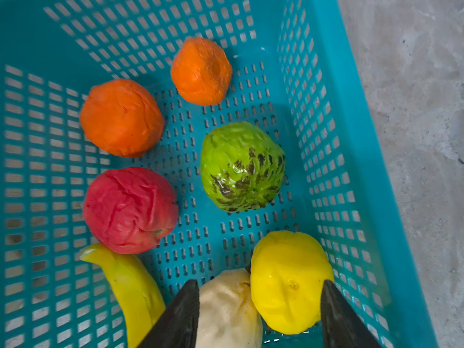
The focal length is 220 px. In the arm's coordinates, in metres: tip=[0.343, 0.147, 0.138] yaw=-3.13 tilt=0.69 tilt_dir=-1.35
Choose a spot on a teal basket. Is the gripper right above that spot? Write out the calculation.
Teal basket: at (341, 94)
Spot straight below the gripper: (276, 259)
Offset right in the picture ≈ 0.043 m
Offset up in the picture ≈ 0.090 m
Picture right, in the arm's axes = (cos(yaw), sin(yaw)) = (cos(-3.13), sin(-3.13)) = (-1.000, -0.012)
Picture up, in the arm's axes = (-sin(yaw), cos(yaw)) = (0.012, -1.000)
Move = offset right × picture right + offset up × picture up = 0.043 × (-1.000, -0.012) + 0.090 × (0.012, -1.000) = (-0.042, -0.091) m
Target = tip + move = (0.343, 0.147) + (-0.042, -0.091) = (0.301, 0.056) m
Length of the move = √((-0.042)² + (-0.091)²) = 0.100 m
Lined up (within 0.02 m)? 0.100 ≥ 0.02, so no
